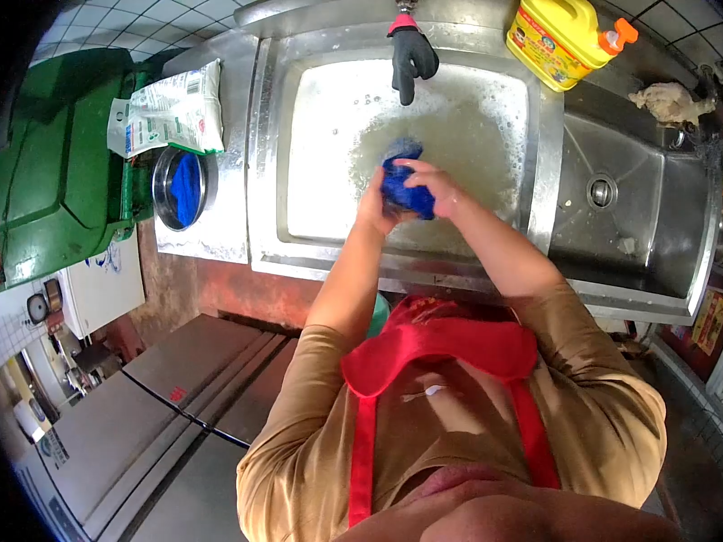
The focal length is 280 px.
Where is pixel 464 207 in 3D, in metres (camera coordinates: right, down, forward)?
(0.154, -0.097, 0.392)

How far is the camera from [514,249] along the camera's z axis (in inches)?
13.32

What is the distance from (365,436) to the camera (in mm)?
199

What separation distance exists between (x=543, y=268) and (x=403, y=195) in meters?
0.26

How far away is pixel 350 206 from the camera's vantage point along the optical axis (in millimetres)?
597

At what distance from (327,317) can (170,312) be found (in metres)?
1.94

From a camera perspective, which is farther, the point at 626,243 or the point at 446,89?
the point at 626,243

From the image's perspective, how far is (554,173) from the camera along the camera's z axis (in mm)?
382

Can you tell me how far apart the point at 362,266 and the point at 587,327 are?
0.31 m

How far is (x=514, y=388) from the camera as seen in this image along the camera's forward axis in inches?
7.57

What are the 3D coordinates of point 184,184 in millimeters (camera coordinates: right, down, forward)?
(-397, -189, 503)

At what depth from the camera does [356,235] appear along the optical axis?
1.443 ft

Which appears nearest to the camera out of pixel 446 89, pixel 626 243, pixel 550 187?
pixel 550 187

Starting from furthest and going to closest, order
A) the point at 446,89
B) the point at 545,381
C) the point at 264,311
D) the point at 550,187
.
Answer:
the point at 264,311
the point at 446,89
the point at 550,187
the point at 545,381

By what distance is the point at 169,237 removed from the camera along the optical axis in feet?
2.17

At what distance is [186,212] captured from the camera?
0.53 meters

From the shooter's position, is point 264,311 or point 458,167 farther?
point 264,311

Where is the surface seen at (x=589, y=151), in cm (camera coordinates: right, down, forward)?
(58.8, -32.4, 49.2)

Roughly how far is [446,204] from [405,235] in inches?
6.46

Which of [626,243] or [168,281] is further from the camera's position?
[168,281]

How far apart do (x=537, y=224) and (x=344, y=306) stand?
36.4 cm

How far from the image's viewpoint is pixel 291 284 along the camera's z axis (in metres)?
1.41

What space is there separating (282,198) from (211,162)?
201 mm
